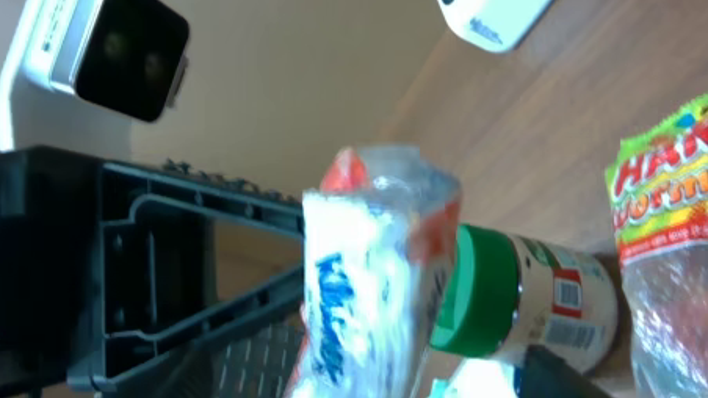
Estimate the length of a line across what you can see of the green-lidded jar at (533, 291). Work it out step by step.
True size ≈ 5.9 cm
Edges: (516, 362), (545, 243)
Apparent size = sqrt((545 - 516)^2 + (362 - 243)^2) = 122 px
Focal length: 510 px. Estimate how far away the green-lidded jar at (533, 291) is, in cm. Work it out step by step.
Depth = focal length * true size / apparent size = 510 * 5.9 / 122 = 24.7 cm
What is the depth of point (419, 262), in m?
0.090
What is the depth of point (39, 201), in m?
0.132
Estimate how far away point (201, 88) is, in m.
0.794
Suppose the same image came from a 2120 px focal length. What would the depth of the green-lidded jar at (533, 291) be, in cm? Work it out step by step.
Depth = focal length * true size / apparent size = 2120 * 5.9 / 122 = 102.5 cm
